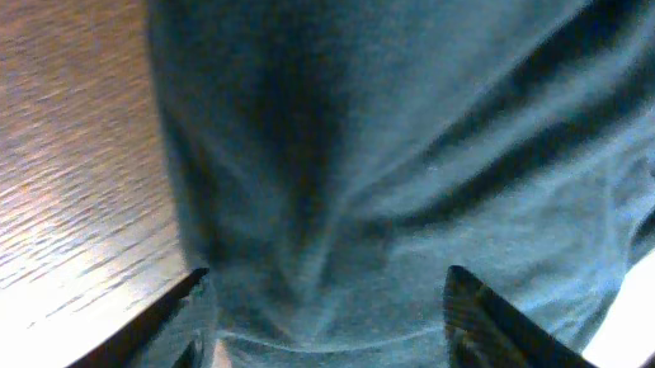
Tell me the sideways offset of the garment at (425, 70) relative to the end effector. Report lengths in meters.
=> 0.032 meters to the right
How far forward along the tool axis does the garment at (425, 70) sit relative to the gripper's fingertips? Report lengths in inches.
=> approx. 2.5 inches
